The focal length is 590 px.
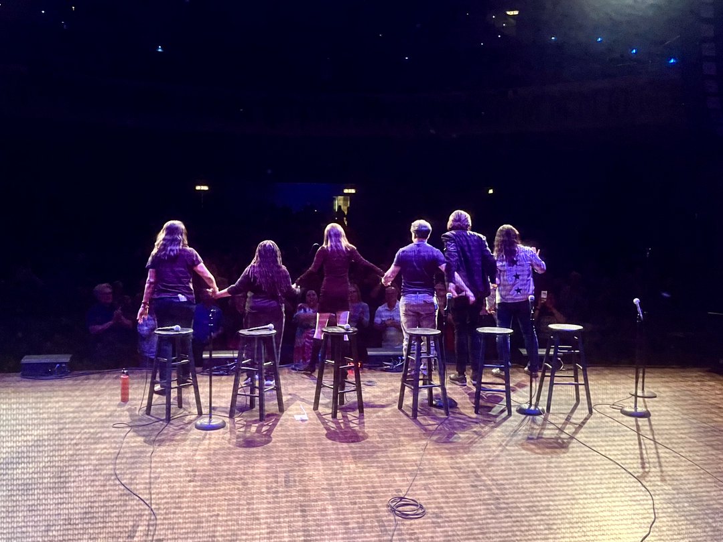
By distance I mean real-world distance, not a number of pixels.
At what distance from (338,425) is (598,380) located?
9.53ft

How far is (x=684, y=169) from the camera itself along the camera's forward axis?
10083 mm

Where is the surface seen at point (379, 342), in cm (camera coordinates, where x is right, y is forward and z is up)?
(23, 740, -89)

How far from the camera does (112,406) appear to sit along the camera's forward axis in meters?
4.88

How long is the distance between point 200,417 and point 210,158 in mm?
7341

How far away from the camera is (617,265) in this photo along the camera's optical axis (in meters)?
10.7

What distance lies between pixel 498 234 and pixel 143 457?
3.53m

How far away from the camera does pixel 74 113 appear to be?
9.72 meters

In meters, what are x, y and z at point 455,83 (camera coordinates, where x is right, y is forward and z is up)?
(1.77, 11.10, 3.54)

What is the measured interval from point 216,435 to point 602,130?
919 cm

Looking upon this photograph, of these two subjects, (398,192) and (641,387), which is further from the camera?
(398,192)

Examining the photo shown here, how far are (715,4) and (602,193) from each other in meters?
4.54

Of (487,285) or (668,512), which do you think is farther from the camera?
(487,285)

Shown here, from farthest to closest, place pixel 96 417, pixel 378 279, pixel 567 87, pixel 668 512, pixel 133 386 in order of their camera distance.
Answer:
pixel 567 87 > pixel 378 279 > pixel 133 386 > pixel 96 417 > pixel 668 512

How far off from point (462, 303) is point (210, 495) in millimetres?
2929

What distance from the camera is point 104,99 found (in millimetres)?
9939

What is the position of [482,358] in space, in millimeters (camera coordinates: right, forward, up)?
(956, 4661, -696)

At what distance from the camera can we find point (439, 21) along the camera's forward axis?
10.6 m

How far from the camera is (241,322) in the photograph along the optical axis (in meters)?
7.13

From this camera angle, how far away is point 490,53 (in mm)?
10895

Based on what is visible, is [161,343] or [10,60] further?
[10,60]

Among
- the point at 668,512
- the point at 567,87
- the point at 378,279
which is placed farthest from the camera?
the point at 567,87

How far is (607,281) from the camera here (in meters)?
9.54
